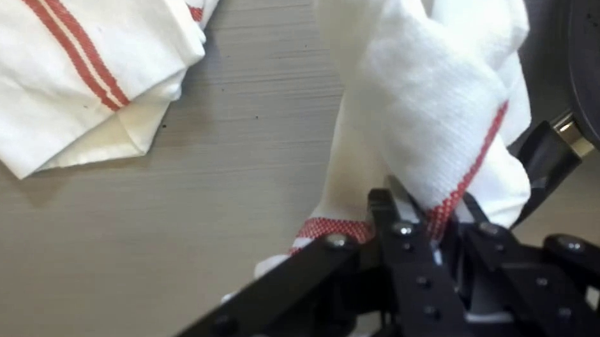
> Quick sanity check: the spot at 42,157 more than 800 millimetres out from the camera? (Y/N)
N.
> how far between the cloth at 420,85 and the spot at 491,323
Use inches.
2.7 inches.
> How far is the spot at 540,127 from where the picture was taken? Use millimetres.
297 millimetres.
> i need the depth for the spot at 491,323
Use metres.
0.095 metres.
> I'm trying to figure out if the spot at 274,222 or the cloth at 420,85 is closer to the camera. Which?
The cloth at 420,85.
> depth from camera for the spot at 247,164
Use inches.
15.1 inches.
